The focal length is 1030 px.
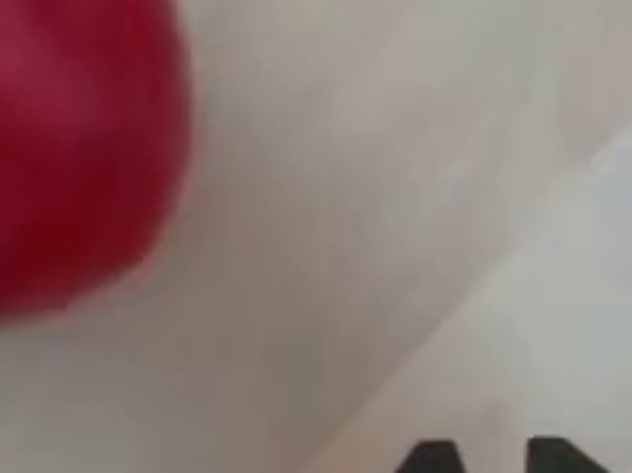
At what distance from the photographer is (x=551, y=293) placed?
0.193m

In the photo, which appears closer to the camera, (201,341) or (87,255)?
(87,255)

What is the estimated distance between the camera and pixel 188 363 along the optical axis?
0.186 meters

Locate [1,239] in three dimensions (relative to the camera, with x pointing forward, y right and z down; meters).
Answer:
(0.134, -0.040, 0.001)

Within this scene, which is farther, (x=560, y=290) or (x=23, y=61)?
(x=560, y=290)

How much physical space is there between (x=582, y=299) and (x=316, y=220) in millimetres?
53

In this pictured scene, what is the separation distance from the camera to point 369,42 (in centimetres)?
19.1

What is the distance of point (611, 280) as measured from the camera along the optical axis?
19.4 centimetres

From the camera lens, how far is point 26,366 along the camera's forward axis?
183mm

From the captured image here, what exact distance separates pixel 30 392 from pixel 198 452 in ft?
0.103

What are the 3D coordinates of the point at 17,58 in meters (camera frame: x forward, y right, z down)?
(0.133, -0.037, -0.022)

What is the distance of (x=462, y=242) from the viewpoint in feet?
0.627

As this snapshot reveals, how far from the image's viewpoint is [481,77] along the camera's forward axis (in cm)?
19.2

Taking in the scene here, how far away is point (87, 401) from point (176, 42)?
0.226 feet

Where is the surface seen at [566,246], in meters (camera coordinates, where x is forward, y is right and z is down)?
(0.193, 0.048, 0.002)

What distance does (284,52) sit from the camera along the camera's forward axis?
0.189m

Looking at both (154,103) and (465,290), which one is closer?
(154,103)

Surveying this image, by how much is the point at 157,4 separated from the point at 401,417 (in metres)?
0.087

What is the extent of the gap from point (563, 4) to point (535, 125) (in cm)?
2.4

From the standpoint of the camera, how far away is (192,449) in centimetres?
18.5

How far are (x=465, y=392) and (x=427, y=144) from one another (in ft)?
0.154
